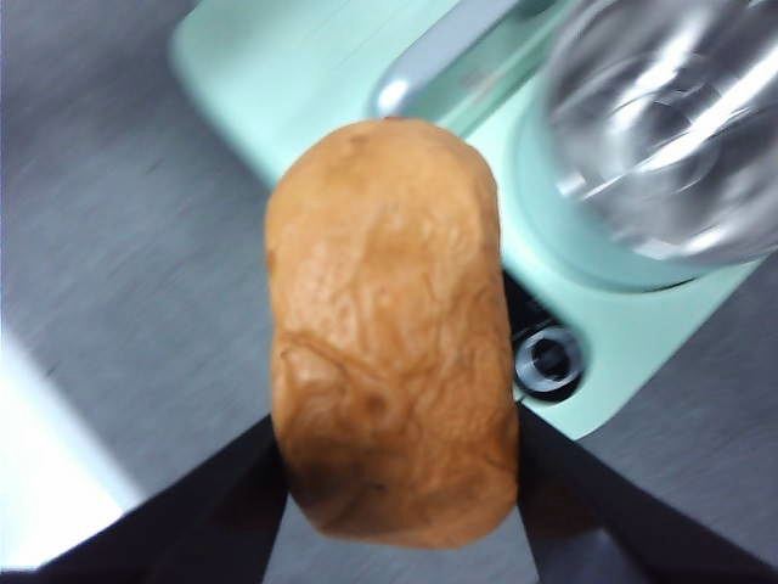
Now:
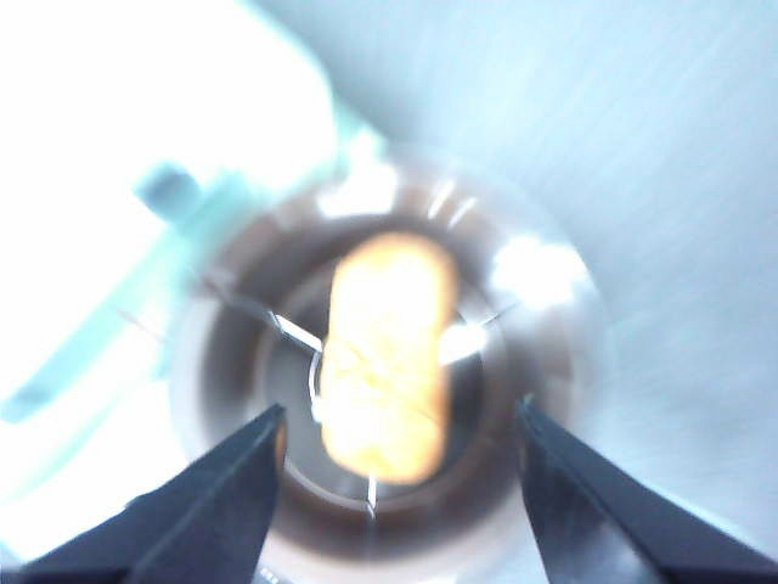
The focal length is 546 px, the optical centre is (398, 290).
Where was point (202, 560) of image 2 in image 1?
on the gripper
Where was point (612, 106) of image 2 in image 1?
out of view
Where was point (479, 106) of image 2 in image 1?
out of view
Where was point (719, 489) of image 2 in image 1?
out of view
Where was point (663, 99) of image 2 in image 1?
out of view
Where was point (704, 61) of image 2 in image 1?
out of view
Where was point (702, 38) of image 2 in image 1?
out of view
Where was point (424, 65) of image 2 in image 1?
out of view
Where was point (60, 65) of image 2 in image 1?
out of view
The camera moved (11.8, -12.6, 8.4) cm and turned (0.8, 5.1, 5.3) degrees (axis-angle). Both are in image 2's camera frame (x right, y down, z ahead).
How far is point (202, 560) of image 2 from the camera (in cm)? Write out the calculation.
Match in image 1: it moves with the camera, so can't triangulate
Estimated depth: about 8.2 cm
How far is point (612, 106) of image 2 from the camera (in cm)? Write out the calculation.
Match in image 1: out of view, so can't triangulate
Estimated depth: about 35.7 cm
